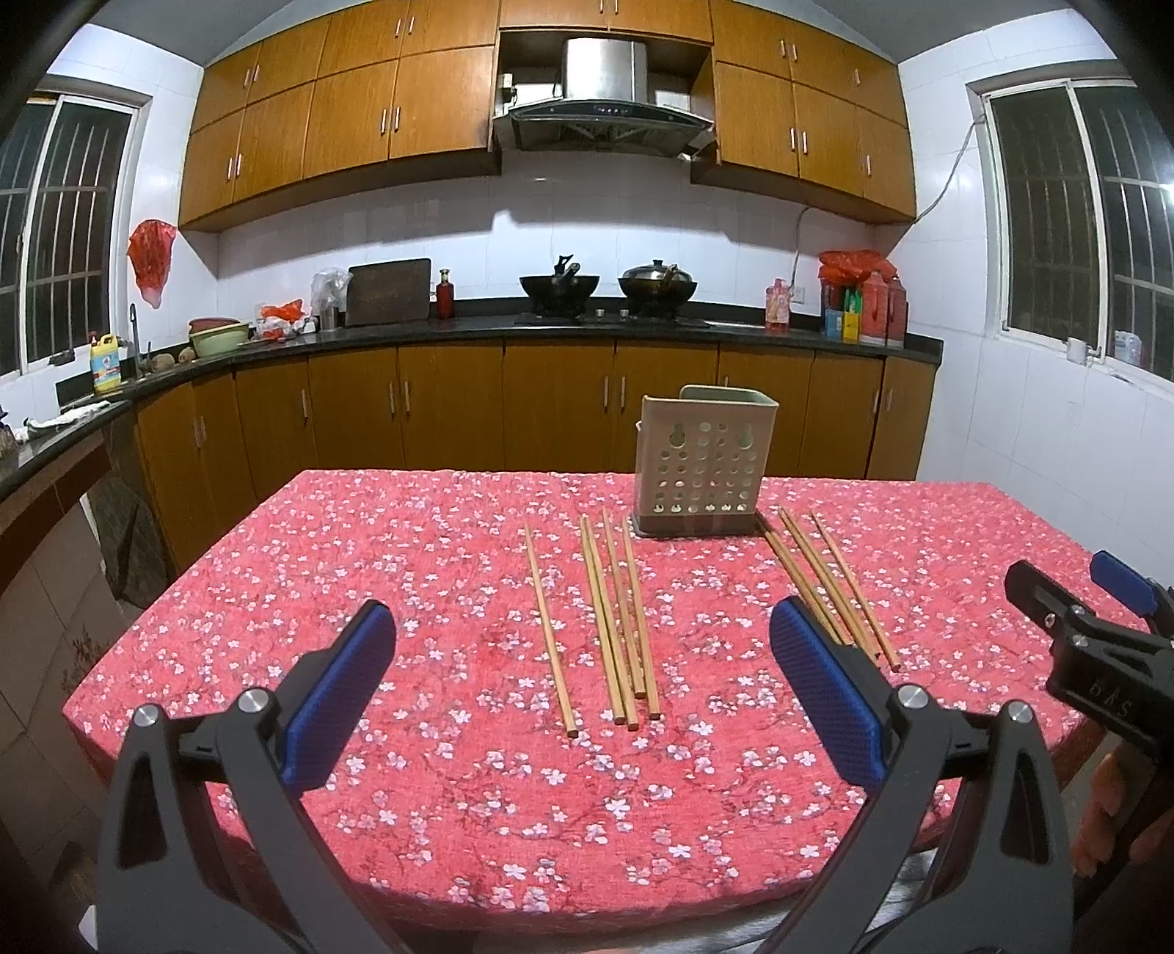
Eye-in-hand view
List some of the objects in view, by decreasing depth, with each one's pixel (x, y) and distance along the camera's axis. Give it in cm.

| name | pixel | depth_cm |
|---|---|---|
| red sauce bottle | [445, 290] | 180.9 |
| dark cutting board | [392, 291] | 179.7 |
| red plastic bag | [843, 268] | 177.6 |
| pink plastic bottle | [897, 323] | 171.7 |
| pink plastic bottle | [874, 312] | 167.3 |
| black wok | [566, 293] | 158.3 |
| stainless steel range hood | [604, 104] | 124.2 |
| beige plastic utensil holder | [701, 455] | 42.2 |
| wooden chopstick | [806, 591] | 35.2 |
| wooden chopstick | [630, 713] | 24.1 |

